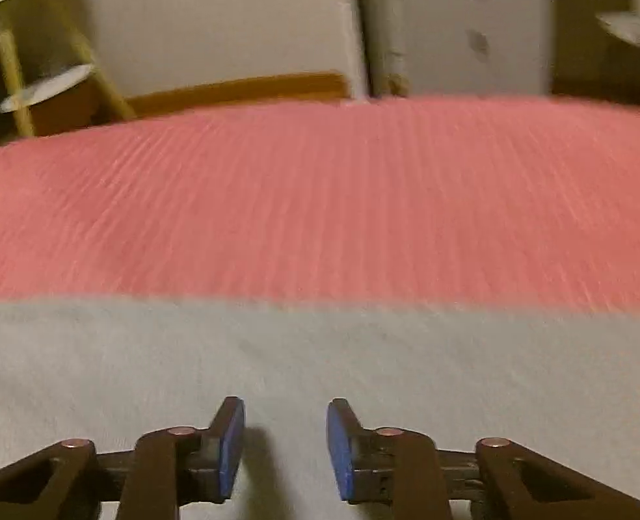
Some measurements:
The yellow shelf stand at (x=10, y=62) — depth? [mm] approx. 1637 millimetres
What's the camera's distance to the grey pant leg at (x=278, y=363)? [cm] approx. 18 centimetres
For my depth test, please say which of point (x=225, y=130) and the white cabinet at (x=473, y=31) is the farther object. the white cabinet at (x=473, y=31)
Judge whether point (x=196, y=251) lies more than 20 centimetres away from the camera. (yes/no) yes
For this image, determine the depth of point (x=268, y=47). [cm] approx. 185 centimetres
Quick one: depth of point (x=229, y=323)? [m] approx. 0.20 metres
